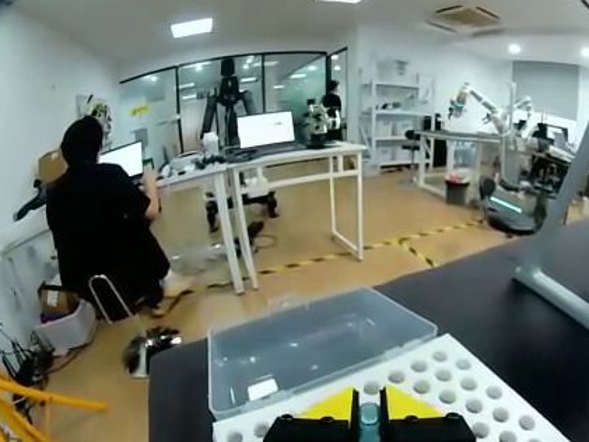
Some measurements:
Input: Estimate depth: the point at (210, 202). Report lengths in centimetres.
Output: 288.3 cm.
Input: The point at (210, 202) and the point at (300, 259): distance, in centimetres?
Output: 128.9 cm.
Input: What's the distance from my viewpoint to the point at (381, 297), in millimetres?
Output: 205 mm.
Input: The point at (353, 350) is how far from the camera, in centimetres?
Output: 19.9 cm.
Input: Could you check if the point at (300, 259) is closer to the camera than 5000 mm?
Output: Yes.
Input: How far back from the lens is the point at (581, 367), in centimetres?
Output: 13.6 cm.
